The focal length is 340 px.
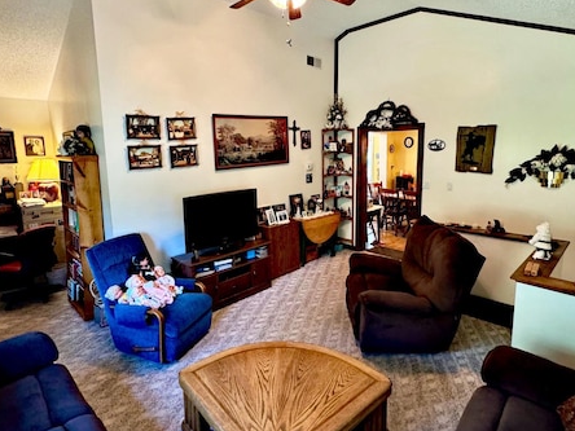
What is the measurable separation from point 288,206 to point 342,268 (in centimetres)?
121

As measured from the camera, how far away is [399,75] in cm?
470

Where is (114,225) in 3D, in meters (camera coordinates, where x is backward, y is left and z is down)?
(-3.40, 1.73, 0.09)

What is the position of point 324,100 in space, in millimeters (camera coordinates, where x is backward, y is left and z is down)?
(-5442, -607, -1907)

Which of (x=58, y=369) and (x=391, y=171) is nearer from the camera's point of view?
(x=58, y=369)

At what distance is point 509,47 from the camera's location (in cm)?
367

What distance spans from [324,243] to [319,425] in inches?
155

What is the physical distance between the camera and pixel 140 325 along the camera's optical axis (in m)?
2.78

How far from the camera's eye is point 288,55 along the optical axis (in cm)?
476

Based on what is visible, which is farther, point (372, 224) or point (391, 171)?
point (391, 171)

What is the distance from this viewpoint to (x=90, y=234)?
11.3 feet

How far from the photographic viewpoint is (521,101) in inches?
146

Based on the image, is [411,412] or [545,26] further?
[545,26]

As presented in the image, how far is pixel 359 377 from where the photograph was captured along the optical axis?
6.51ft

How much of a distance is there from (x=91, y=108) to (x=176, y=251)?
1.77 m

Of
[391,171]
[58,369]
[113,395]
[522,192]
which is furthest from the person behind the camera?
[391,171]

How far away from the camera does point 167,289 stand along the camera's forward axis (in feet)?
9.89

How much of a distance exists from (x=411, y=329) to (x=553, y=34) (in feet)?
10.9

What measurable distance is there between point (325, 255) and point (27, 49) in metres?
4.81

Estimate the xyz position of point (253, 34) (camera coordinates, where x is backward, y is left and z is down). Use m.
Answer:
(-4.27, 0.45, -2.38)

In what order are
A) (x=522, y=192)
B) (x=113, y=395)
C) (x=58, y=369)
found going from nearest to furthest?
(x=58, y=369) < (x=113, y=395) < (x=522, y=192)

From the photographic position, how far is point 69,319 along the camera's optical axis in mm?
3632

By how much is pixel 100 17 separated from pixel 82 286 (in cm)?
269
